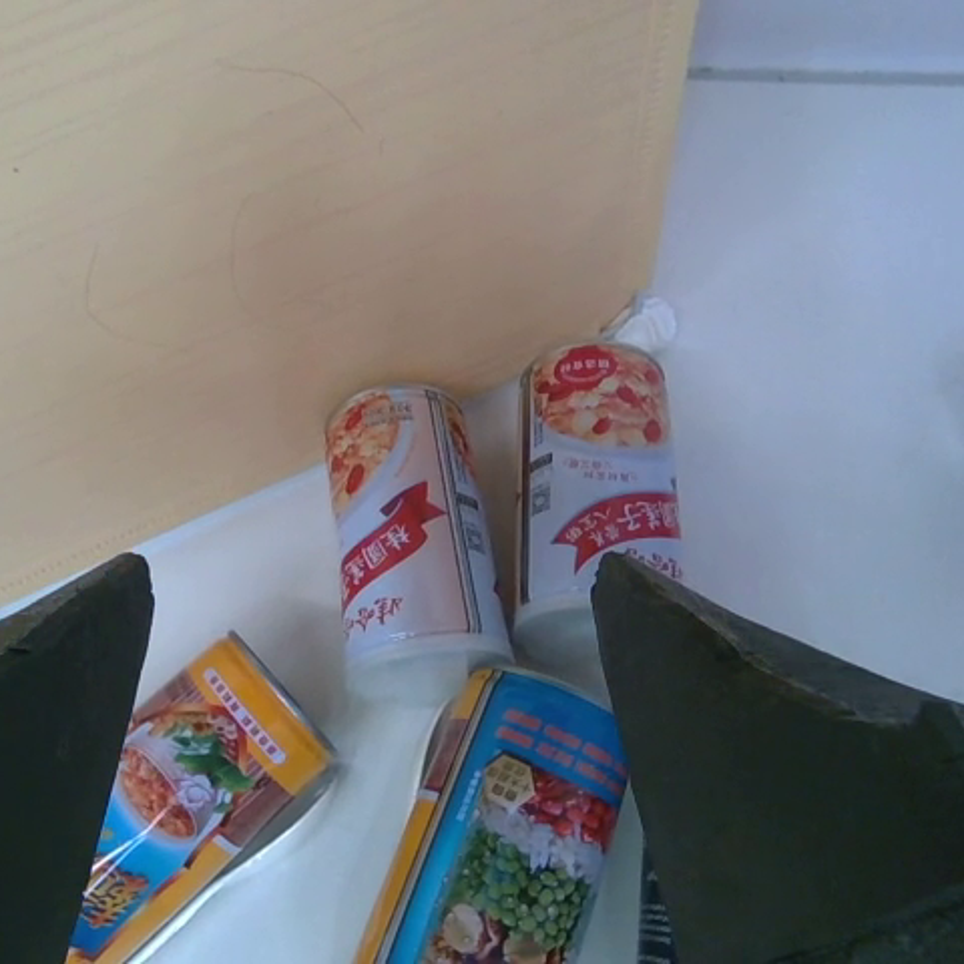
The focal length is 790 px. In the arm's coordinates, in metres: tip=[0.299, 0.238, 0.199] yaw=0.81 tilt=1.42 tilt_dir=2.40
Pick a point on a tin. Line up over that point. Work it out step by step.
Tin: pixel (497, 868)
Spot straight below the gripper: (440, 737)
Offset right in the image: about 0.017 m
Offset up in the image: about -0.044 m
Image right, in the arm's axes = (cos(yaw), sin(yaw)) = (cos(0.81), sin(0.81)) = (0.689, 0.724)
Image up, in the arm's axes = (-sin(yaw), cos(yaw)) = (-0.724, 0.689)
Move = offset right * image right + offset up * image up = 0.017 * (0.689, 0.724) + (-0.044) * (-0.724, 0.689) = (0.044, -0.018) m
New position = tip + move = (0.299, 0.238) + (0.044, -0.018) = (0.343, 0.220) m
Distance to move = sqrt(0.044^2 + (-0.018)^2) = 0.048 m
Lined up to begin with (within 0.02 m)? 0.048 >= 0.02, so no
